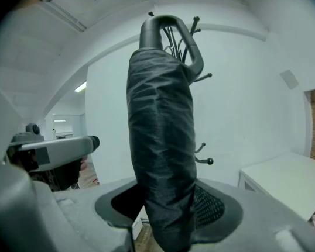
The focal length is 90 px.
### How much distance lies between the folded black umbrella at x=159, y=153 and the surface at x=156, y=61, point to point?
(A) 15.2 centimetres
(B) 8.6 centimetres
(B)

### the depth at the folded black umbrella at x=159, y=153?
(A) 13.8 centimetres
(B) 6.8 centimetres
(B)

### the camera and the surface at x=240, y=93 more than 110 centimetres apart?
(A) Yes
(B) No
(B)

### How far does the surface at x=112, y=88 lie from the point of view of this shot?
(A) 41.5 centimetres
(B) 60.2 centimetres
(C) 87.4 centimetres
(C)

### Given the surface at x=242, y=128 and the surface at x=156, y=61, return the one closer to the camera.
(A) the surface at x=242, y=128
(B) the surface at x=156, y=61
(B)

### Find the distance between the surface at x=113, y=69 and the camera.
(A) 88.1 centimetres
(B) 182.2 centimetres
(A)

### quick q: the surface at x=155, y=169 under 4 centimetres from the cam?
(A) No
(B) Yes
(A)

